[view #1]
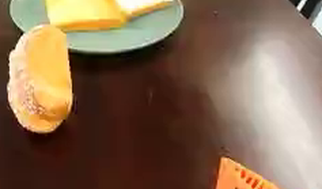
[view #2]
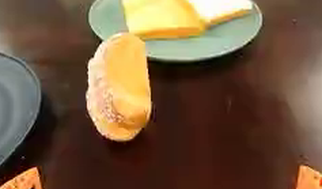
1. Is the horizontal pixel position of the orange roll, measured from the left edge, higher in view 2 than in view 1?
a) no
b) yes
b
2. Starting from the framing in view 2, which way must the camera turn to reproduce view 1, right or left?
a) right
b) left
a
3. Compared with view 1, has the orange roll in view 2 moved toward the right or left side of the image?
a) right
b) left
a
